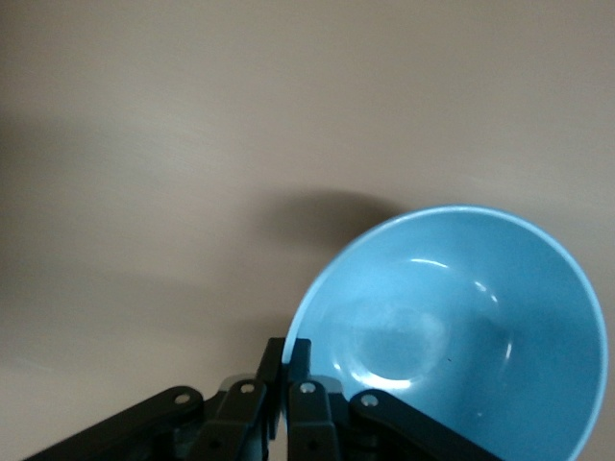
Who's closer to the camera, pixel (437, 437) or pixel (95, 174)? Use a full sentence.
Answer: Depth-wise, of pixel (437, 437) and pixel (95, 174), the nearer is pixel (437, 437).
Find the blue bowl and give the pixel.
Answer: (461, 327)
